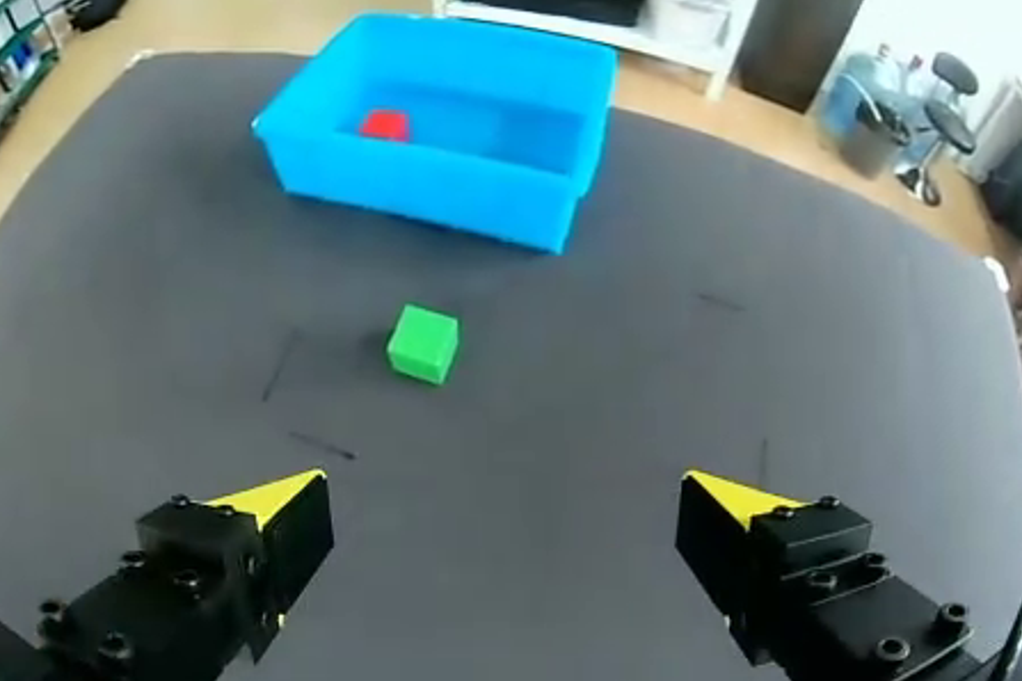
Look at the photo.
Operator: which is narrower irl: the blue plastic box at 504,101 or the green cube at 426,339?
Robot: the green cube
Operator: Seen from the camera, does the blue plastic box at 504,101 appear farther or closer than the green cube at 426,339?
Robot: farther
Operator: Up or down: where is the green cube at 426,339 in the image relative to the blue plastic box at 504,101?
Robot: down
